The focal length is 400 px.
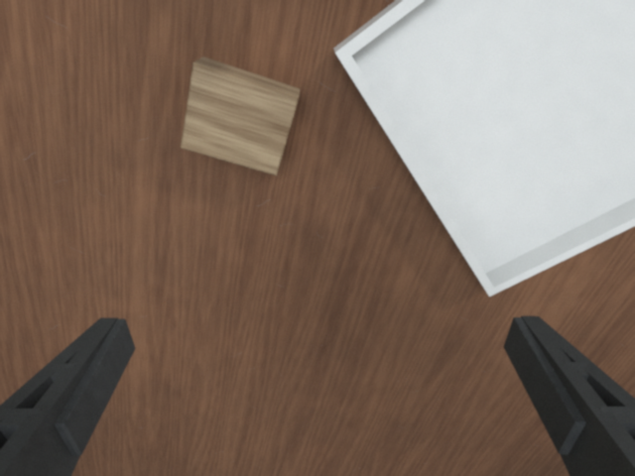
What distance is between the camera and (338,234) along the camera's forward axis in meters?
0.305

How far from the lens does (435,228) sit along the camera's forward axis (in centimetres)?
30.3

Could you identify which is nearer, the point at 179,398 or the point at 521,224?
the point at 521,224

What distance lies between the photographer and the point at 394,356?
1.225 feet

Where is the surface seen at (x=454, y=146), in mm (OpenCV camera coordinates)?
(91, -61, 267)

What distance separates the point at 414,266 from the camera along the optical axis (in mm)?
320

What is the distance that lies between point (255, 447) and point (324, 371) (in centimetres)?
14.5

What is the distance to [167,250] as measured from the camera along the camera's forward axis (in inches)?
12.24

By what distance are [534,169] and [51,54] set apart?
0.315 metres

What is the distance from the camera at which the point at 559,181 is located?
28.0 centimetres

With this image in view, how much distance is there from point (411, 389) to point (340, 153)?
254 millimetres

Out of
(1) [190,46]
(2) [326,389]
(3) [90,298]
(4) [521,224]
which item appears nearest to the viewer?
(1) [190,46]

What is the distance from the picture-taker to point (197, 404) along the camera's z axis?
1.334 ft

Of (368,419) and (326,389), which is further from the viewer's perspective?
(368,419)

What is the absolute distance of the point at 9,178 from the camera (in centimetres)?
27.9

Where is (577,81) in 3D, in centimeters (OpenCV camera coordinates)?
(15.9, -9.6, 24.6)

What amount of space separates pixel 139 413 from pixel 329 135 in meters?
0.346
